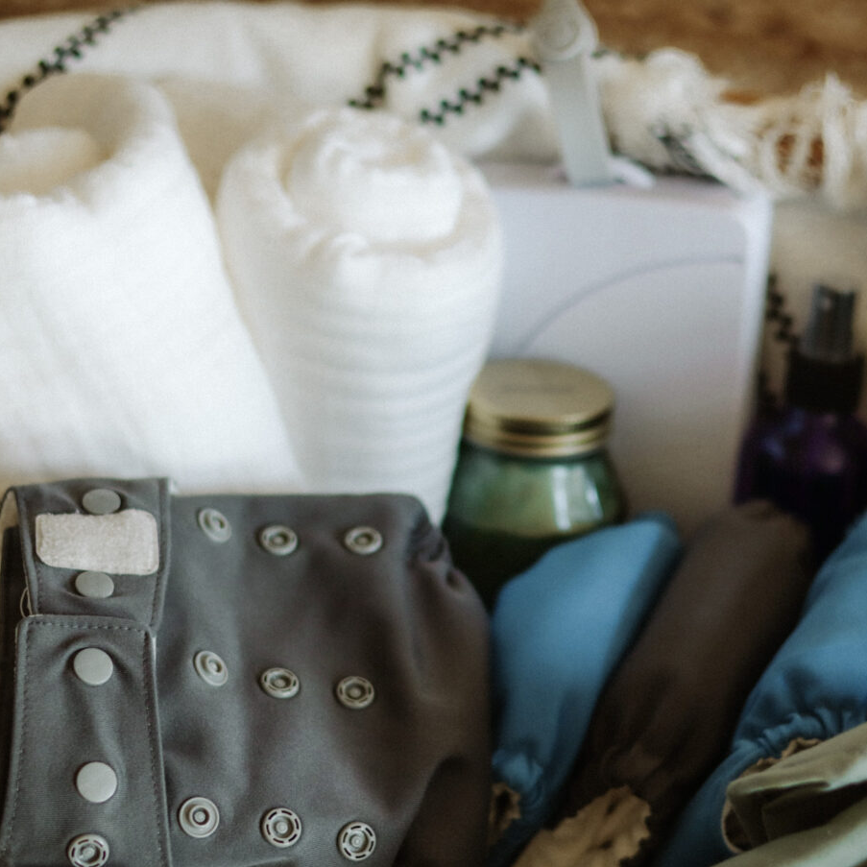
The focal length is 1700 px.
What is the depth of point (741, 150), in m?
0.638
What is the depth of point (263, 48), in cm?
67.3
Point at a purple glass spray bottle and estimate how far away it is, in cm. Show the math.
Position in the image: (815, 428)
Opposite edges: (818, 550), (831, 288)
Size in pixels = sqrt((831 - 818)^2 + (550 - 288)^2) = 262 px
True size: about 10.1 cm
Distance from the camera = focal length * true size / size in pixels = 1700 * 10.1 / 262 = 65.5 cm
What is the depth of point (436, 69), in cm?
66.9
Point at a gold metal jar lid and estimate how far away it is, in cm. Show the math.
Position in the image: (539, 408)
Opposite edges: (467, 405), (612, 412)
Size in pixels = sqrt((612 - 467)^2 + (412 - 405)^2) = 145 px
True size: about 5.4 cm
Distance from the camera = focal length * true size / size in pixels = 1700 * 5.4 / 145 = 63.3 cm
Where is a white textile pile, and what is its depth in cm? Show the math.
Position in the image: (366, 292)
Opposite edges: (335, 109), (432, 518)
Size in pixels = sqrt((432 - 335)^2 + (518 - 109)^2) = 420 px
True size: about 14.4 cm
Distance from the camera = focal length * true size / size in pixels = 1700 * 14.4 / 420 = 58.3 cm
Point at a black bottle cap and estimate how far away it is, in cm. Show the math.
Position in the image: (826, 355)
Opposite edges: (821, 411), (834, 288)
Size in pixels = sqrt((834 - 821)^2 + (411 - 288)^2) = 124 px
True size: about 4.6 cm
Distance from the camera = focal length * true size / size in pixels = 1700 * 4.6 / 124 = 63.1 cm
